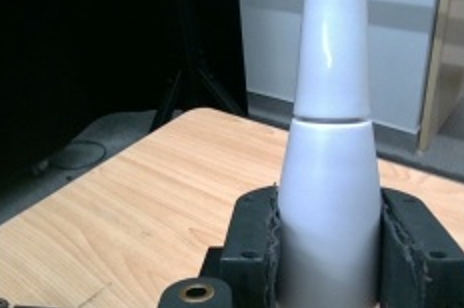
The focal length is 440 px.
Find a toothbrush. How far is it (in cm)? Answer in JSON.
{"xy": [327, 217], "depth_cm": 8.8}
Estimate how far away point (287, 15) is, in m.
1.47
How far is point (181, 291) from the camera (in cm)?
7.0
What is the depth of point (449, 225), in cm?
37.6
